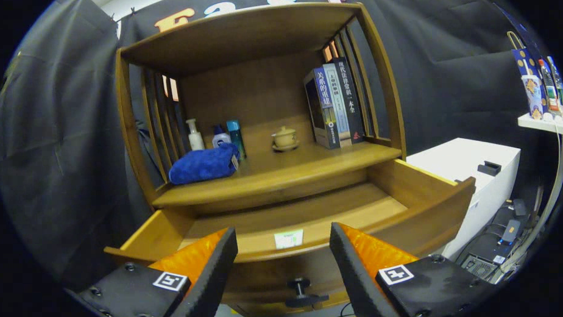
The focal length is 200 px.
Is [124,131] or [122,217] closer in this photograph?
[124,131]

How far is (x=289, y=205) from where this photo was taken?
1.586 ft

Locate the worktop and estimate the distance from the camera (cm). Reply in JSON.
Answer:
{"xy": [312, 161], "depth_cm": 48.3}

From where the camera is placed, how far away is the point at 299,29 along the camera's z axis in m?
0.446

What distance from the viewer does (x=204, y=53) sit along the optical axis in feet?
1.609

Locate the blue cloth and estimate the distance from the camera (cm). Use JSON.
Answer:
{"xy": [204, 164], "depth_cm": 48.2}

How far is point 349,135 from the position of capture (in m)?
0.550

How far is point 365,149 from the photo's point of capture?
472 mm

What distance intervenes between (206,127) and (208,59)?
0.293 meters

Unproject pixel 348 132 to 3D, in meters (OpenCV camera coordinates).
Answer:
(0.194, -0.084, 0.548)

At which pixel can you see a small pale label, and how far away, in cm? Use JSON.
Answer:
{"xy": [288, 238], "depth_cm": 35.6}

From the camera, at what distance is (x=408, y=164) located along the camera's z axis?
335mm

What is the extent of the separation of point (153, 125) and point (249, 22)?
383 mm

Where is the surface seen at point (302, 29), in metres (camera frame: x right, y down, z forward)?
(0.059, -0.411, 0.445)

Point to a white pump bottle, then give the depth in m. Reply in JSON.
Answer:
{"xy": [195, 135], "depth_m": 0.653}

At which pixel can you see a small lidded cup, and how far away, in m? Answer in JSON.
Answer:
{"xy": [285, 138], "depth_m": 0.657}

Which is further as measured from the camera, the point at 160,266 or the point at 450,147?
the point at 450,147

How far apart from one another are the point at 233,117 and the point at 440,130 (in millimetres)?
1330

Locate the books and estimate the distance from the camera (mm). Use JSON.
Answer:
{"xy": [333, 103], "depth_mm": 526}

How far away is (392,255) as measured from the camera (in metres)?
0.086

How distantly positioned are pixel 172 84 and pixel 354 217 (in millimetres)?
759

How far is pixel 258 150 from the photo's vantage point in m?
0.753

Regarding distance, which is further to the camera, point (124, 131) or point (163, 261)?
point (124, 131)
